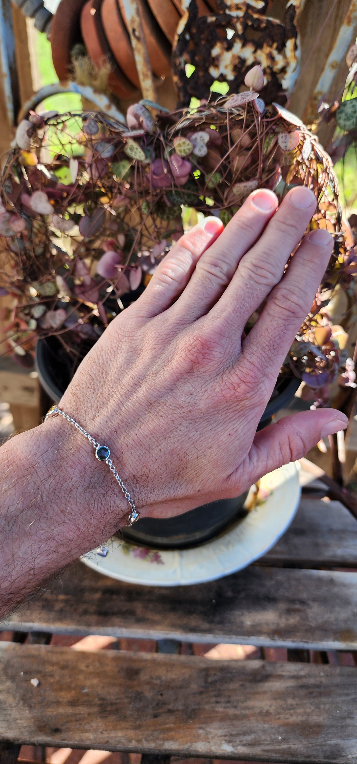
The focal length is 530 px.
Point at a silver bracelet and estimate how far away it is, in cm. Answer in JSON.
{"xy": [100, 456], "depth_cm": 27.5}
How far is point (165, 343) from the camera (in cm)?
28.6
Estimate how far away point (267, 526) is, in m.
0.376
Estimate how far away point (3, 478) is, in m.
0.272
